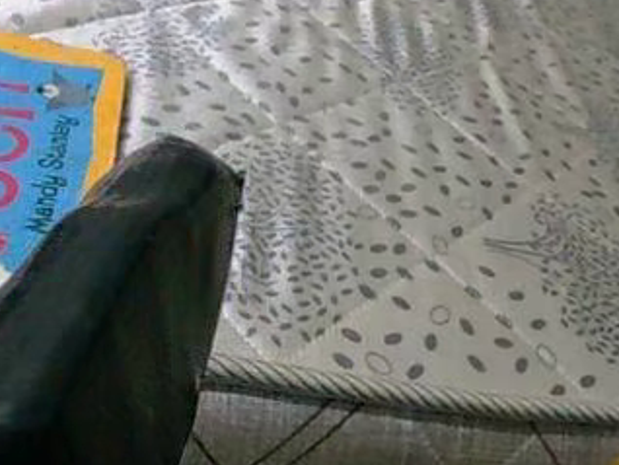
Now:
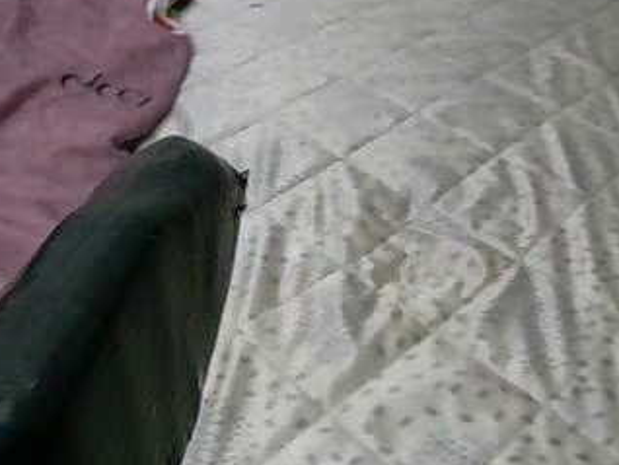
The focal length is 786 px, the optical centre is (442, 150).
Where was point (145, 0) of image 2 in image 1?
out of view
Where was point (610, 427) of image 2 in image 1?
[340, 17]
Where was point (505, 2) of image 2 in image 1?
out of view
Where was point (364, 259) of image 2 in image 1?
out of view
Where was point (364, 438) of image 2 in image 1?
out of view
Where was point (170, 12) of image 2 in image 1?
out of view
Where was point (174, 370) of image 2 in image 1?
on the gripper
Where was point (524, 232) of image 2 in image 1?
out of view
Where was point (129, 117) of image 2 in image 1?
out of view
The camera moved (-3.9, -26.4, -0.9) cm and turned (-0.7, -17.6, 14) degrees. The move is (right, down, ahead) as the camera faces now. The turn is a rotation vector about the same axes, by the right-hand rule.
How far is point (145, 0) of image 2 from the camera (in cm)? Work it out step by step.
Same point in image 1: out of view, so can't triangulate
Depth ≈ 85.8 cm
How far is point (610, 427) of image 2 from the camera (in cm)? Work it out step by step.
Same point in image 1: (340, 17)
Lens distortion: small
With the camera's turn undone = (340, 17) rotated by (0.7, 17.6, -14) degrees = (550, 6)
Disparity in y = 6 - 427 = -421 px
Pixels from centre = 6 - 150 = -144 px
Depth = (focal length × move down - pixels from centre × move ahead) / disparity = (786 × (-26.4) - (-144) × (-0.9)) / (-421) = (-20750.4 - 129.6) / (-421) = -20880 / (-421) = 49.6 cm
